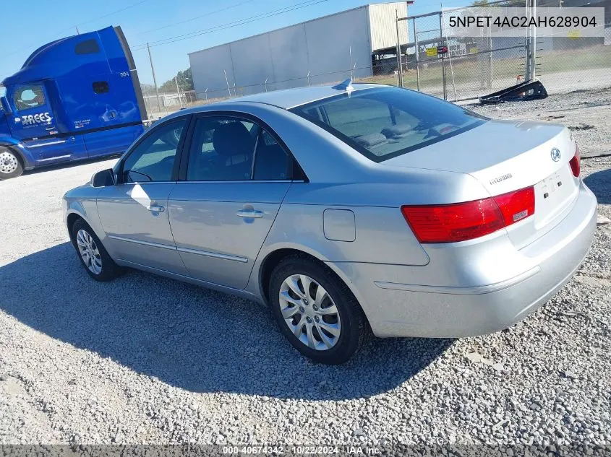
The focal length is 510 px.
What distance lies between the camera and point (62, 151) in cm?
1488

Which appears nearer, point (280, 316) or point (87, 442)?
point (87, 442)

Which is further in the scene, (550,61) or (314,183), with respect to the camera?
(550,61)

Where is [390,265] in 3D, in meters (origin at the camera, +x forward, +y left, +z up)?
(2.56, -0.43, -0.19)

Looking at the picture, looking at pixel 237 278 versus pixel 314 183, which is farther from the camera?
pixel 237 278

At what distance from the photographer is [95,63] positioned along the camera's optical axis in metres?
14.5

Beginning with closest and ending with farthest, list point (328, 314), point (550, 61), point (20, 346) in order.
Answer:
point (328, 314) → point (20, 346) → point (550, 61)

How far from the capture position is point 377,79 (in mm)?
25953

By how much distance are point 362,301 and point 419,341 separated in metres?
0.74

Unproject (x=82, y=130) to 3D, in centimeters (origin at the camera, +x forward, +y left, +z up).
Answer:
(1484, 651, 287)

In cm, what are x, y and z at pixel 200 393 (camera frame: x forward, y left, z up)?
(303, 63, -98)

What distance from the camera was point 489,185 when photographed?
2391 millimetres

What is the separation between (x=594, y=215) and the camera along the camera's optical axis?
120 inches

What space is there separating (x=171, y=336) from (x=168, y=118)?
5.63ft

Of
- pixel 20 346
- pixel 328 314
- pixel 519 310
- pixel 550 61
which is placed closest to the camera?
pixel 519 310

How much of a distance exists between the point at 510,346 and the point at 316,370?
3.83ft

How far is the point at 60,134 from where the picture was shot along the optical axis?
48.2 feet

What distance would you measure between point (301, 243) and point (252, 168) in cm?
74

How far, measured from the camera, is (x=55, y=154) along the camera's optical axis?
14.9 m

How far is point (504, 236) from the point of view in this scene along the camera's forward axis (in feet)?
7.97

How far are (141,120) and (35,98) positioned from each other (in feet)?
9.51

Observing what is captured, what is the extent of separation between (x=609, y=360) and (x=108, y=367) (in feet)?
10.1

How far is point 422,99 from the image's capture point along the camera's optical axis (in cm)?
374
